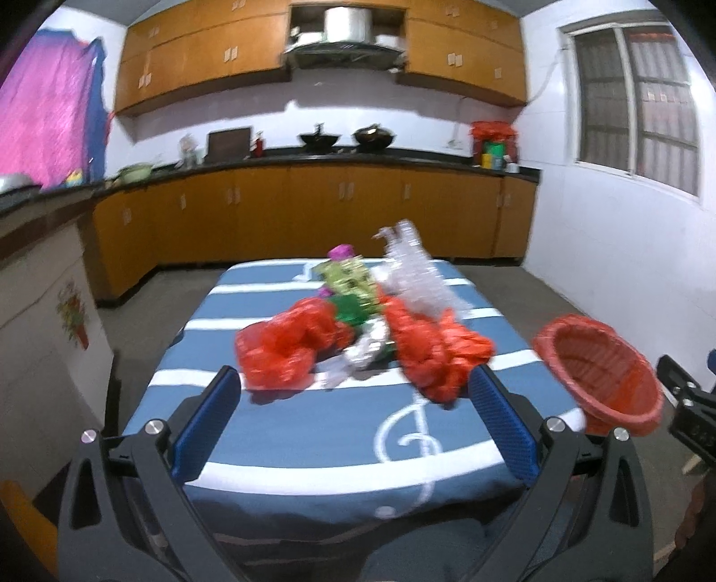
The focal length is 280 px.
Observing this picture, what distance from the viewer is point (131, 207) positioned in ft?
4.345

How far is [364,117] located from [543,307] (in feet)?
6.409

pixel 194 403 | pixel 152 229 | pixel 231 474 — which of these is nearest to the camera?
pixel 194 403

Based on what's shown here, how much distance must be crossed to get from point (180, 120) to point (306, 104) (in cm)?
116.5

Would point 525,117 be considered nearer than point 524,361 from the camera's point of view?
No

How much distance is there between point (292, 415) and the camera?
0.841 feet

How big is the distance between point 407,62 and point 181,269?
7.624 ft

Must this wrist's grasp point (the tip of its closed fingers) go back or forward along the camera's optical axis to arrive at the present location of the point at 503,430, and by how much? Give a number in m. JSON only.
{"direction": "back", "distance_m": 0.054}

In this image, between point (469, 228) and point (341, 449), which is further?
point (469, 228)

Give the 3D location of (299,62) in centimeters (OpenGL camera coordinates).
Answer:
(-44.0, 175.2, -151.2)

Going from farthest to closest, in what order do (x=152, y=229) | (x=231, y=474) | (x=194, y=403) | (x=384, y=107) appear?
(x=384, y=107)
(x=152, y=229)
(x=231, y=474)
(x=194, y=403)

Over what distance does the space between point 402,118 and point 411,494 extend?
2.412m

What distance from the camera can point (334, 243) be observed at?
1.833 metres

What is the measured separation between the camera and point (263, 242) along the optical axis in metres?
1.769

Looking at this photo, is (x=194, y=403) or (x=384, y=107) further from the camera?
(x=384, y=107)

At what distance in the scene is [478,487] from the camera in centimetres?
18.8

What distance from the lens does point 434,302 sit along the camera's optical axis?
1.272 feet

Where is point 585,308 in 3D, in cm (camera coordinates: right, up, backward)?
(151.8, -10.6, -135.1)

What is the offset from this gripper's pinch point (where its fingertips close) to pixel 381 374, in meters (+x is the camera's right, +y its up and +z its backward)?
(0.029, -0.062, -0.186)

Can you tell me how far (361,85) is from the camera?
5.840ft

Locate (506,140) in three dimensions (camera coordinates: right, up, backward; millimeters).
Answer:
(1285, 1306, -1839)

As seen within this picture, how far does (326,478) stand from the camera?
0.637 ft

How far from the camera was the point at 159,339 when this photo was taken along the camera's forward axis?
109.5 cm

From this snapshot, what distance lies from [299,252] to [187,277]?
856 mm

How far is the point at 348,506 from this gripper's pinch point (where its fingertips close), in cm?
15.0

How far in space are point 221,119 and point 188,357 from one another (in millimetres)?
2303

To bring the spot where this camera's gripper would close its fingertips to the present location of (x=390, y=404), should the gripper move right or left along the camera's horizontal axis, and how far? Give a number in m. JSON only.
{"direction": "right", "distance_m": 0.036}
